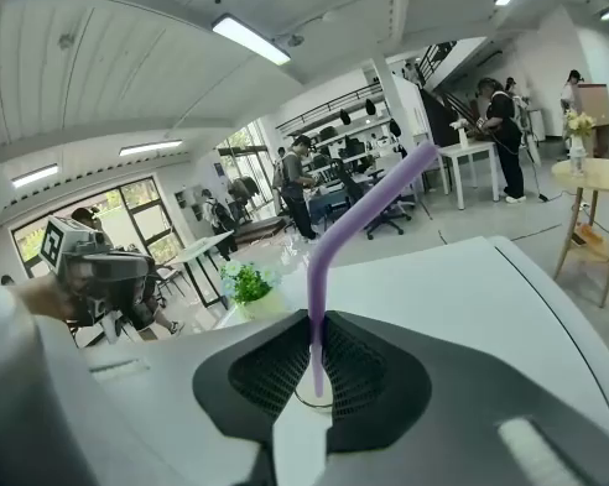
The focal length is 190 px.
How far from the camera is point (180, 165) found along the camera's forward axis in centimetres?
445.0

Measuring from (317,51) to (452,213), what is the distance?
316.0cm

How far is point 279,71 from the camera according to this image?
93.83 inches

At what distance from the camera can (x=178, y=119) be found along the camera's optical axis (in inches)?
104.62

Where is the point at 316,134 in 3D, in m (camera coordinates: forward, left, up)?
(3.098, -0.190, 1.993)

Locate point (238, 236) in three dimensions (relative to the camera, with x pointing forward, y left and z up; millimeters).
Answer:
(4833, 1735, 145)

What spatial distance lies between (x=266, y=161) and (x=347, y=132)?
140.07 inches

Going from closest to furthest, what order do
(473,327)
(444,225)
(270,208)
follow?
(473,327) < (444,225) < (270,208)

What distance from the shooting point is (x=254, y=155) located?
17.288ft

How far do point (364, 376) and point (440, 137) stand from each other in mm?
6802

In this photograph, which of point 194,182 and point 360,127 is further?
point 194,182

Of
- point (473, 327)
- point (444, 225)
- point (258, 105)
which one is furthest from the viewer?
point (258, 105)

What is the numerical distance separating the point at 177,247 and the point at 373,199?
604.0 cm

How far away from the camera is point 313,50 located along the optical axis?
2.034 metres

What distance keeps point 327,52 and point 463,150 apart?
263.6 centimetres

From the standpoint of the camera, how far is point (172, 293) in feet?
11.358

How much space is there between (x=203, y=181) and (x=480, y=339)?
5955 mm

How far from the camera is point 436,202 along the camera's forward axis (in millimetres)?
2355

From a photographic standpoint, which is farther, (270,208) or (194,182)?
(270,208)

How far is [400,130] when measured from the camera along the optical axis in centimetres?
229.9

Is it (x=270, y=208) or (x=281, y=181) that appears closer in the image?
(x=281, y=181)

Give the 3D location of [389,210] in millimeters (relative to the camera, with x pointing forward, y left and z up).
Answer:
(2518, -1224, 454)

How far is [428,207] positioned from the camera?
2.324 meters
